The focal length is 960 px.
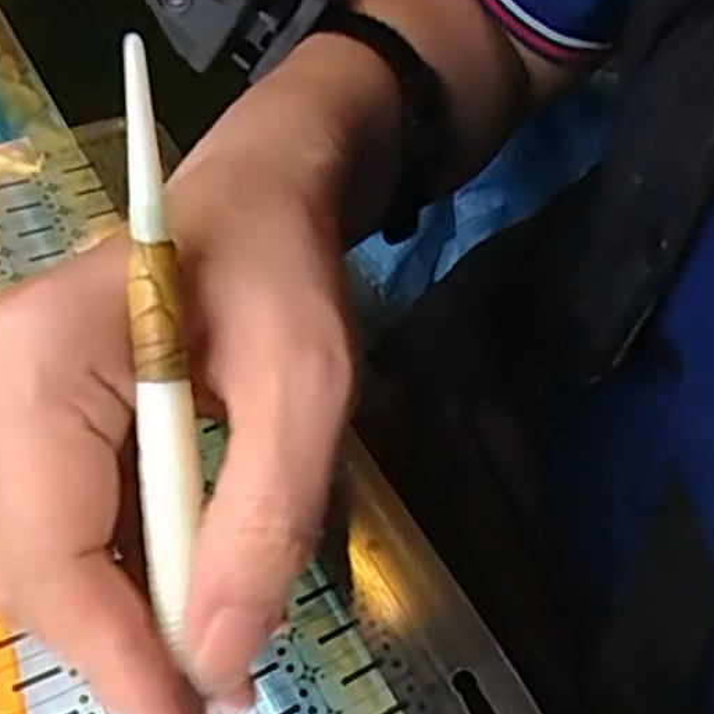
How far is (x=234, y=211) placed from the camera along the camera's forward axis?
0.642 feet

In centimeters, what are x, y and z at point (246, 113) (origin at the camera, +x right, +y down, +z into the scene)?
(-2.8, -6.3, 24.5)

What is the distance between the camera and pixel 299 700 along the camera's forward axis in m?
0.199

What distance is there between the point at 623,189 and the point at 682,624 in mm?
152

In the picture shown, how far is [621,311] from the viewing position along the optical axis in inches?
11.80

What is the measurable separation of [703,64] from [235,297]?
14.9cm

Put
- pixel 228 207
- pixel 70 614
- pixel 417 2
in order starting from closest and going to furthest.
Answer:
pixel 70 614
pixel 228 207
pixel 417 2

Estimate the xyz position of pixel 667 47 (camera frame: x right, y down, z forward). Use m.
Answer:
(0.086, -0.085, 0.266)

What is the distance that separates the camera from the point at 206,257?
0.185 meters

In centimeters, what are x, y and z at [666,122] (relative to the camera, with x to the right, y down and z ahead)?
(8.6, -6.5, 26.8)

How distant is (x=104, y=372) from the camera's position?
17.2 centimetres

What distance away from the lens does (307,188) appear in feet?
0.699

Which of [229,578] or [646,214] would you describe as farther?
[646,214]

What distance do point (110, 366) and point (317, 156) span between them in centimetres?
7.8

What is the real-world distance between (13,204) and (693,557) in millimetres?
255

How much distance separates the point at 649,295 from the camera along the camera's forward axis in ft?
0.914

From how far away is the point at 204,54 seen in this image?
28.1cm

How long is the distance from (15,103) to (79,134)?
0.034 meters

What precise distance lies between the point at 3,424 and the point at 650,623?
24.6 centimetres

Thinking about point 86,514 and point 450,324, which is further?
point 450,324

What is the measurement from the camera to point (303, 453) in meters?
0.173

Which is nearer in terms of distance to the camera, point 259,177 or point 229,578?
point 229,578

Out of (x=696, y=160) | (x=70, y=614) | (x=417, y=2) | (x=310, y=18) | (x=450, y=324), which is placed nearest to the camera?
(x=70, y=614)
